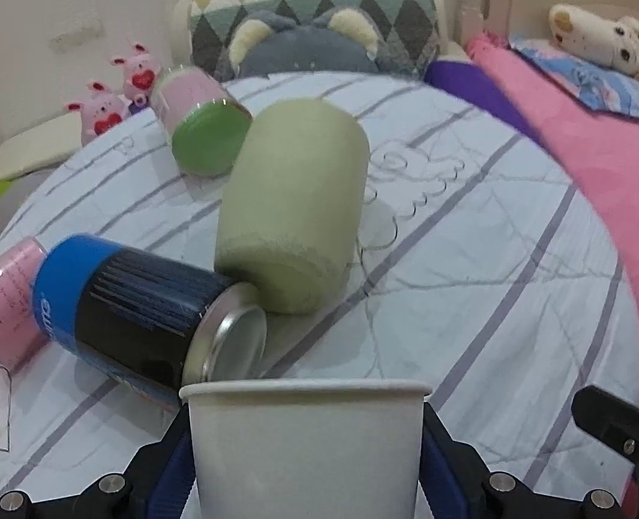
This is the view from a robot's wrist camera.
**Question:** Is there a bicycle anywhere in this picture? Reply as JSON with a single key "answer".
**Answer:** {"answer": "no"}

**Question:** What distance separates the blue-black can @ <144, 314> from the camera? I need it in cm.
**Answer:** 12.5 centimeters

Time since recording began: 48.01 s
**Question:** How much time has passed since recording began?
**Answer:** 48.01 seconds

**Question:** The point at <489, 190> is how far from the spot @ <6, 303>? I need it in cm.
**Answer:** 31.8 centimeters

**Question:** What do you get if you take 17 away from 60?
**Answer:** 43

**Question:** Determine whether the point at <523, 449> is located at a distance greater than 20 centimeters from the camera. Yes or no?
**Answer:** No

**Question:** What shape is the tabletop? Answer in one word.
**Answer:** Round

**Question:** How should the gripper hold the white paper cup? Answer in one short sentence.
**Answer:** Grip it gently so the thin sides don't get crushed.

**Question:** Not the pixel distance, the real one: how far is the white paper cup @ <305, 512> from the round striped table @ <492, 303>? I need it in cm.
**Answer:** 15.1 centimeters

